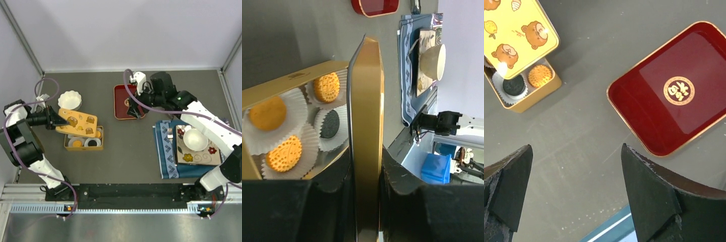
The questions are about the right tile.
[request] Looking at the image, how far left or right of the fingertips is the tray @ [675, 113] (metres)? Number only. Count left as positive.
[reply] -0.178
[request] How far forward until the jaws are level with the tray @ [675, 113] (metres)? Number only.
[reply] 0.168
